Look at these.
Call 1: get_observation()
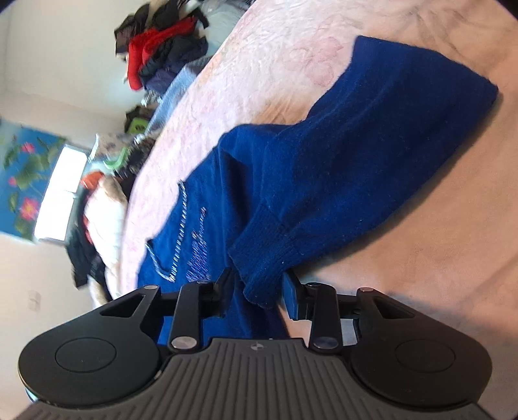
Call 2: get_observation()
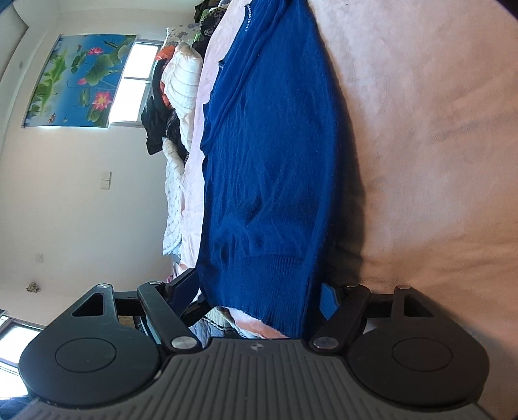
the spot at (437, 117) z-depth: 8.0cm
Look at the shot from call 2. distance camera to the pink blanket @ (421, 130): 9.0cm
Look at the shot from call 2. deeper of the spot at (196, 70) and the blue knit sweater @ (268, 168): The spot at (196, 70)
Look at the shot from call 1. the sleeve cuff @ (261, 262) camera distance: 14.8cm
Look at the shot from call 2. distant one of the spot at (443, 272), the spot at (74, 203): The spot at (74, 203)
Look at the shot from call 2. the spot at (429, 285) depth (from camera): 8.4cm
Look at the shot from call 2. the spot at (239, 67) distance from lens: 34.4cm
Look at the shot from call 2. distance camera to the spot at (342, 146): 14.3cm
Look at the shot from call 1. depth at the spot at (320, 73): 18.4cm
